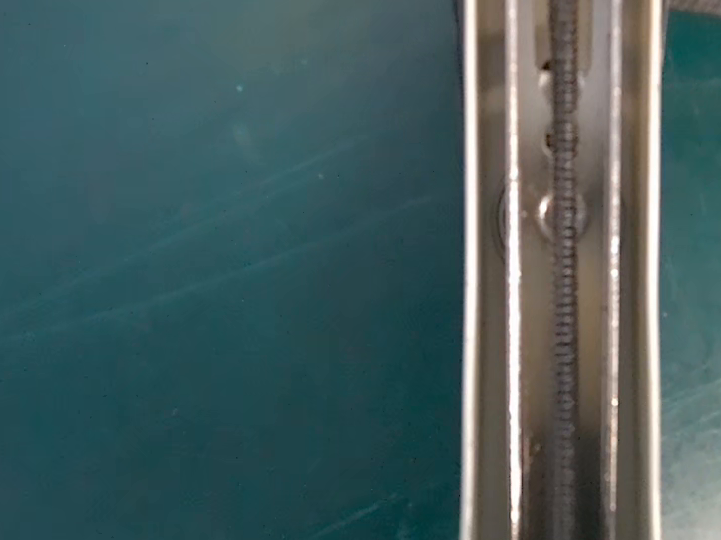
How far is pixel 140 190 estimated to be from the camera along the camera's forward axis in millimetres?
118

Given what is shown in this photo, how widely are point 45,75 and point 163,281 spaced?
0.115ft

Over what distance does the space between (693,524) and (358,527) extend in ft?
0.179

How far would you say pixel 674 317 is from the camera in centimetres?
10.4

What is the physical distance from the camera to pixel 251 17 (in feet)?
0.380

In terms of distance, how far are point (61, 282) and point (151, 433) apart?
2.6 cm

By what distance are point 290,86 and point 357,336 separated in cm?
3.9

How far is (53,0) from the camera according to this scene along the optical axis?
12.1cm

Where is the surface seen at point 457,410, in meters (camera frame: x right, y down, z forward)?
(0.017, 0.021, 0.110)

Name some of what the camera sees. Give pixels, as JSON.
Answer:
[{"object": "long silvery metal stapler rail", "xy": [563, 271]}]

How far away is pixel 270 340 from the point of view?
114 mm

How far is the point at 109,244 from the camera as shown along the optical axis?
118 mm

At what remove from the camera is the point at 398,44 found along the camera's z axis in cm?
11.2

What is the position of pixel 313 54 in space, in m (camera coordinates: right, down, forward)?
(-0.006, -0.033, 0.114)

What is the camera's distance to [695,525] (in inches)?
4.06
